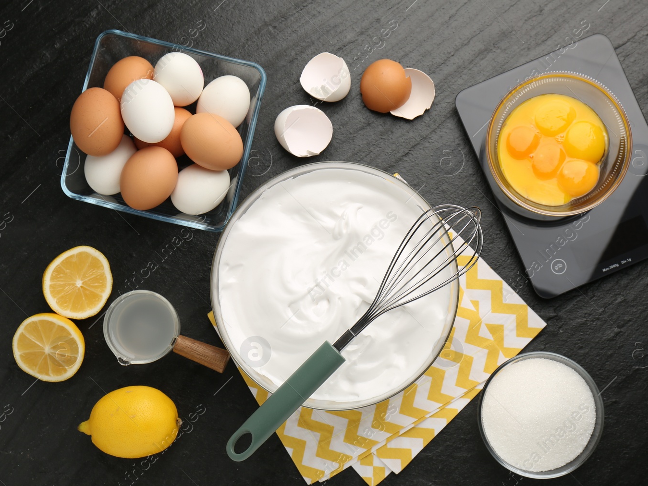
From where the picture was taken, the yellow chevron napkin seen at column 423, row 399 is about 58.6 centimetres away.
As the crow flies, the glass bowl seen at column 236, row 346 to the digital kitchen scale seen at column 605, row 223 is 37.5 centimetres.
Measured from the camera, the bowl of whipped cream seen at column 326, row 282 is 51.3 centimetres away.
The range from the camera to the square glass bowl of eggs seen at column 162, row 130 is 51.8 centimetres.
